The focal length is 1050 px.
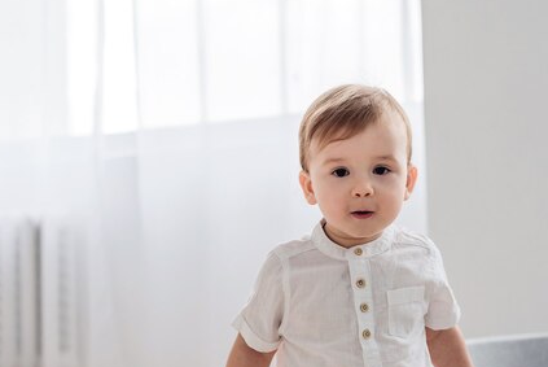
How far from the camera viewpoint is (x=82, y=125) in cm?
321

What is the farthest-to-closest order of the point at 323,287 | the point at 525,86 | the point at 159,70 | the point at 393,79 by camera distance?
1. the point at 159,70
2. the point at 393,79
3. the point at 525,86
4. the point at 323,287

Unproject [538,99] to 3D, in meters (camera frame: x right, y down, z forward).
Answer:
(0.49, -0.16, 1.95)

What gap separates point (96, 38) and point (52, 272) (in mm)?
712

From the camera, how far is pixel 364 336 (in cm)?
100

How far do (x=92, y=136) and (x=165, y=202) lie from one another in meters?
0.35

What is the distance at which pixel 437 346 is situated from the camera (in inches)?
42.6

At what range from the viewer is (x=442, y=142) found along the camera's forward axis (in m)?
2.06

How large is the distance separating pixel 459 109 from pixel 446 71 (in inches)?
3.2

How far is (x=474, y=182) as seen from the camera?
2018 millimetres

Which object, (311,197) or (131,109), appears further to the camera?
(131,109)

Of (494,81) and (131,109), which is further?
(131,109)

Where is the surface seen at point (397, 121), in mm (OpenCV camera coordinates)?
(122, -61, 1044)

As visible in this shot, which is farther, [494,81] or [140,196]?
[140,196]

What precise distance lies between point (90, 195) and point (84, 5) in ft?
1.87

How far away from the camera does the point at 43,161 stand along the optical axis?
10.6 feet

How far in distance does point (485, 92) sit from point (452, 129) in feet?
0.31

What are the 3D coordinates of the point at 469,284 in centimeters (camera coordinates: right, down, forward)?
(37, 19, 201)

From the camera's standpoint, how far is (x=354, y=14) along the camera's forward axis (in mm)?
2482

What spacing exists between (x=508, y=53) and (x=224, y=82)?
94 centimetres

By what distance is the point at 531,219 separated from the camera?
1946 millimetres

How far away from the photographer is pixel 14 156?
3.31 metres

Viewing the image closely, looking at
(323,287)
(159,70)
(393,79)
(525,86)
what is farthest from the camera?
(159,70)
